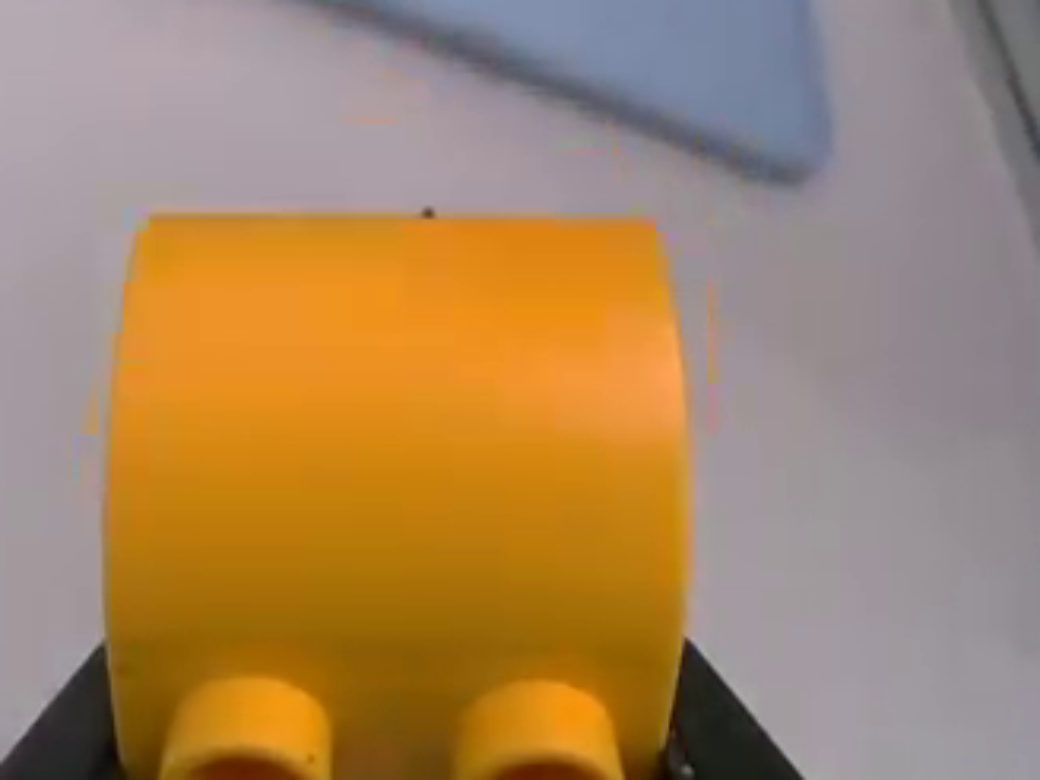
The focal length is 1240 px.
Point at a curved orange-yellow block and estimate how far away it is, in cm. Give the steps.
Position in the image: (401, 420)
Edge pixels: (106, 602), (686, 602)
Size in the image = 686 - 106 = 580 px
Physical size ≈ 3.3 cm
Depth = focal length · physical size / size in the image = 1240 · 3.3 / 580 = 7.1 cm
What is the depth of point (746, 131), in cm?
51.0
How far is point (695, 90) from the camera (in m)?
0.520
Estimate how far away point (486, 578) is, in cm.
6.9
